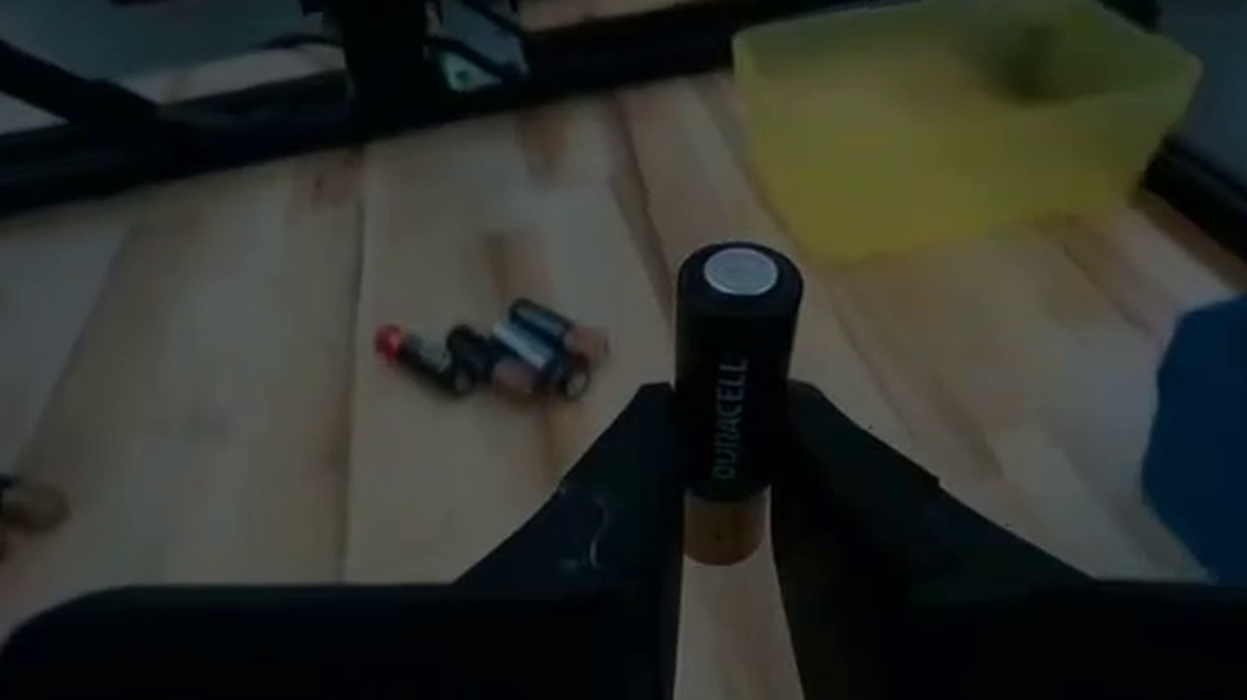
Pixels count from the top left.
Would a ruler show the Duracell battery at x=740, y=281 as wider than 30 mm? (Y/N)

N

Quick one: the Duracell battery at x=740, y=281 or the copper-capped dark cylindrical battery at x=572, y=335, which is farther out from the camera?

the copper-capped dark cylindrical battery

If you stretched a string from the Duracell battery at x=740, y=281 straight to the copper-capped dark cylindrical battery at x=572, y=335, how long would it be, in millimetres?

roughly 246 mm

